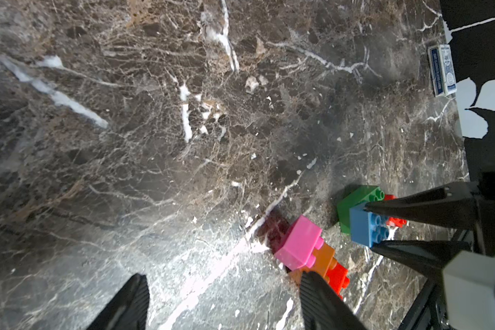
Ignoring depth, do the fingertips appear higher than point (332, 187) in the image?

No

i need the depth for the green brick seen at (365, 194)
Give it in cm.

27.4 cm

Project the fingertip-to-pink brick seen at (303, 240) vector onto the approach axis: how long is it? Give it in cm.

7.6 cm

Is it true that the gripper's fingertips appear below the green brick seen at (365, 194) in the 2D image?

Yes

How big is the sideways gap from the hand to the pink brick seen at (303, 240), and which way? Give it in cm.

Right: 6.5 cm

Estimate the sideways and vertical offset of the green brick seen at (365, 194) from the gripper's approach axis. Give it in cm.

Right: 16.4 cm, down: 8.2 cm

